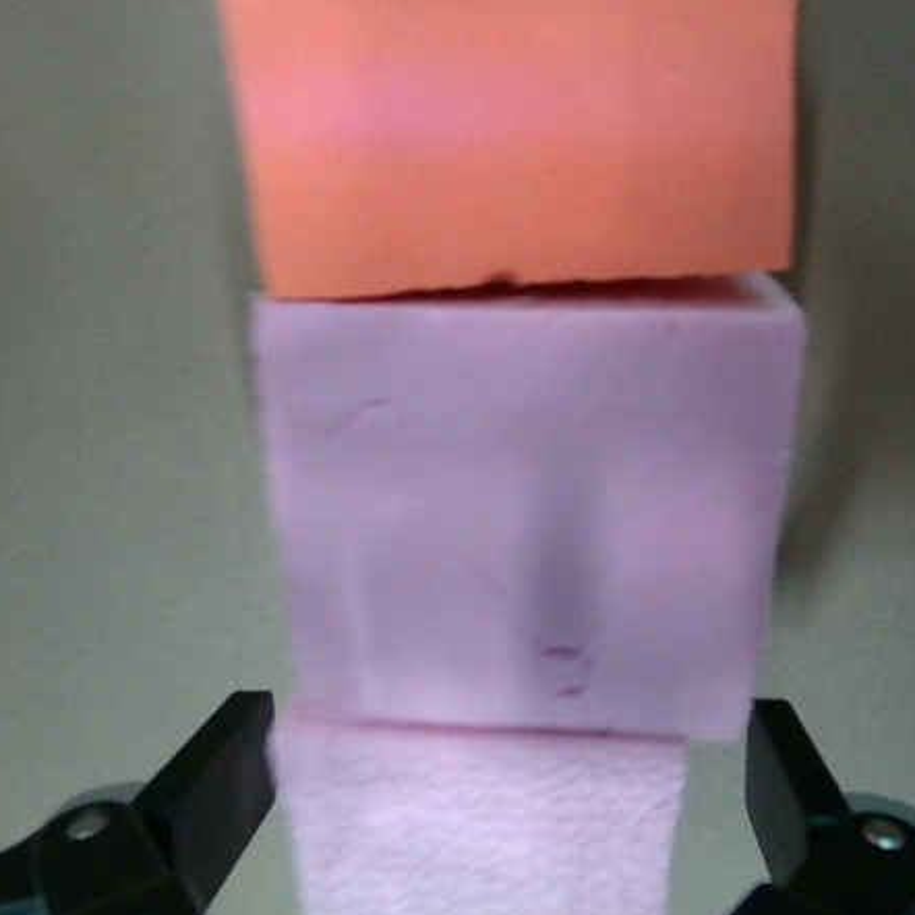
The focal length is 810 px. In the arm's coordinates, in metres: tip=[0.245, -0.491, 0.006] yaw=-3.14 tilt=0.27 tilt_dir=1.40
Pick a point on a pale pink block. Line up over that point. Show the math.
Pale pink block: at (485, 843)
Where the gripper would land: (521, 683)
Error right in the image ~ 0.001 m
Error up in the image ~ 0.018 m (measured in the arm's xy plane; from this camera angle, the point appears below the landing spot)
Image right, in the arm's axes = (cos(yaw), sin(yaw)) = (cos(-3.14), sin(-3.14)) = (-1.000, -0.002)
Image up, in the arm's axes = (-sin(yaw), cos(yaw)) = (0.002, -1.000)
Move = error right * image right + error up * image up = 0.001 * (-1.000, -0.002) + 0.018 * (0.002, -1.000) = (-0.001, -0.018) m
New position = tip + move = (0.245, -0.491) + (-0.001, -0.018) = (0.244, -0.509) m
Distance to move = sqrt((-0.001)**2 + (-0.018)**2) = 0.018 m
Already lined up (within 0.02 m)? 0.018 < 0.02, so yes
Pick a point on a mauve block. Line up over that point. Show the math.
Mauve block: at (526, 514)
Where the gripper would land: (521, 683)
Error right in the image ~ 0.009 m
Error up in the image ~ 0.071 m
Image right, in the arm's axes = (cos(yaw), sin(yaw)) = (cos(-3.14), sin(-3.14)) = (-1.000, -0.002)
Image up, in the arm's axes = (-sin(yaw), cos(yaw)) = (0.002, -1.000)
Move = error right * image right + error up * image up = 0.009 * (-1.000, -0.002) + 0.071 * (0.002, -1.000) = (-0.009, -0.071) m
New position = tip + move = (0.245, -0.491) + (-0.009, -0.071) = (0.236, -0.562) m
Distance to move = sqrt((-0.009)**2 + (-0.071)**2) = 0.072 m
Already lined up (within 0.02 m)? 0.072 >= 0.02, so no
